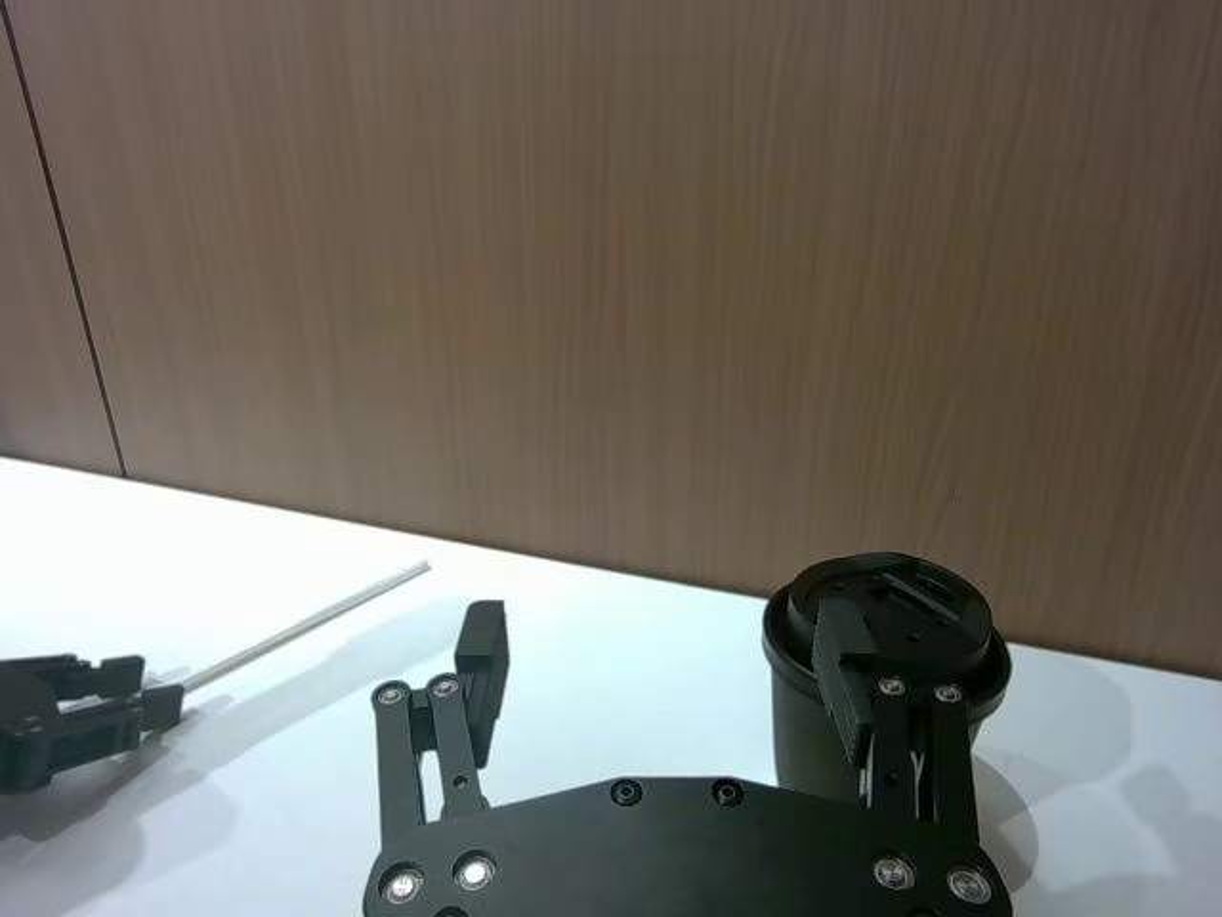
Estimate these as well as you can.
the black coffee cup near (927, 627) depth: 26.6 centimeters
